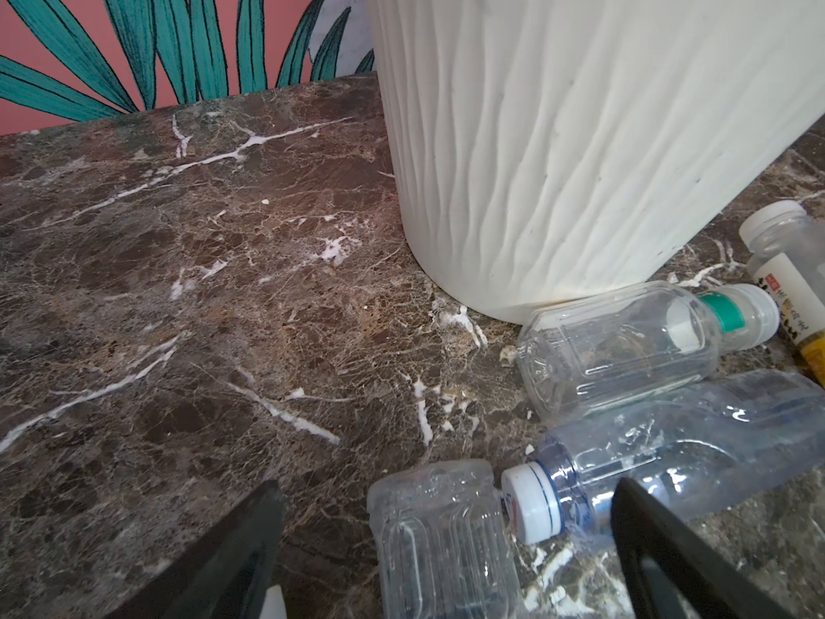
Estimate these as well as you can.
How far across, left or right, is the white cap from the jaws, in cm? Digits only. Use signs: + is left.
-4.1
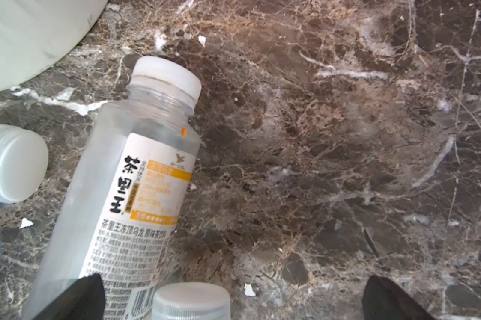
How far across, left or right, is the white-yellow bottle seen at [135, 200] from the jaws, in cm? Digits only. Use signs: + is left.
4.3
